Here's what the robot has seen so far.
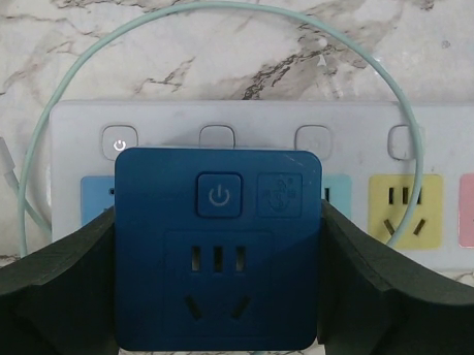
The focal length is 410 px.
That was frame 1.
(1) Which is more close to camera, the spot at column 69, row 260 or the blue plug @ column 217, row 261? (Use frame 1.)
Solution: The spot at column 69, row 260.
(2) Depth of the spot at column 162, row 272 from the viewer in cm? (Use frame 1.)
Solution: 11.4 cm.
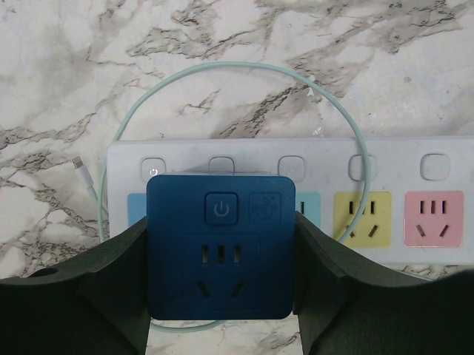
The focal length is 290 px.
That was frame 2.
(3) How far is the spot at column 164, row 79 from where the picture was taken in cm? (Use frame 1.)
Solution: 20.2 cm.
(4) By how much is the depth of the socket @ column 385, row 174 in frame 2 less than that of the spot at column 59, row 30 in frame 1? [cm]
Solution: 2.6 cm.
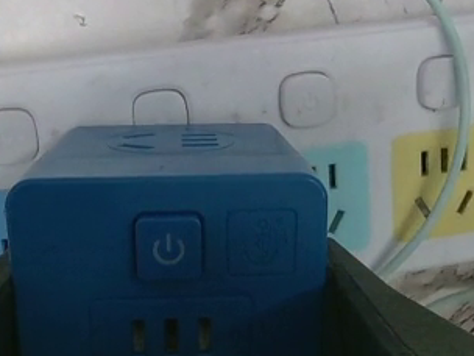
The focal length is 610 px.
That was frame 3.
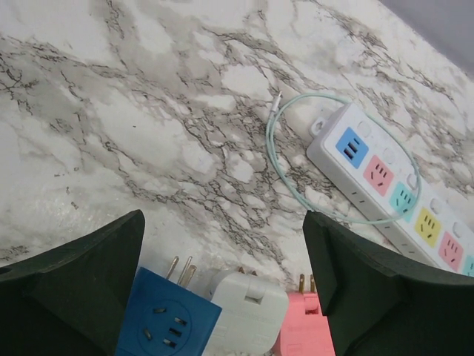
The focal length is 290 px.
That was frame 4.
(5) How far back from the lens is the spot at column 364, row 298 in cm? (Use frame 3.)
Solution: 10.6 cm.
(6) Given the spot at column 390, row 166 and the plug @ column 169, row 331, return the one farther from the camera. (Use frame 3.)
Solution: The spot at column 390, row 166.
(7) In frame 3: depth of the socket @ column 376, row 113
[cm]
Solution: 18.6 cm.
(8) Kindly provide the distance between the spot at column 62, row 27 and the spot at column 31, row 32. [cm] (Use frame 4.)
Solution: 2.3 cm.
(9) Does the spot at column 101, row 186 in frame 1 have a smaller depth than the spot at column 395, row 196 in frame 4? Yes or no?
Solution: Yes.
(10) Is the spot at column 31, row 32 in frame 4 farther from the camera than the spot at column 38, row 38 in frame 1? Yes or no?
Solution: Yes.
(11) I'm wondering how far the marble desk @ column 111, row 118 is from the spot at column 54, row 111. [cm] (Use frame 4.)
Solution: 4.2 cm.
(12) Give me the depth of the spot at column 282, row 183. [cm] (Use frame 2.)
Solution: 11.3 cm.
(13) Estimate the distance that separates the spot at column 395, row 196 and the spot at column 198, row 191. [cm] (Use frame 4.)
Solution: 21.1 cm.
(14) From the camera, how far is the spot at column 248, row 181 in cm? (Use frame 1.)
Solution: 11.4 cm.
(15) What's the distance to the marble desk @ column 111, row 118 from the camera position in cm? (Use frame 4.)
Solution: 24.4 cm.
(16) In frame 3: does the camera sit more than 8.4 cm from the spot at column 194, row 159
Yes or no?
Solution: Yes.
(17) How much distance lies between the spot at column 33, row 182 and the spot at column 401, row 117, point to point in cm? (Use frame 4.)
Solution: 42.4 cm.
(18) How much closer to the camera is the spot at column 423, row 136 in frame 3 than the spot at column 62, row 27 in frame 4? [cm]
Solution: 5.6 cm.
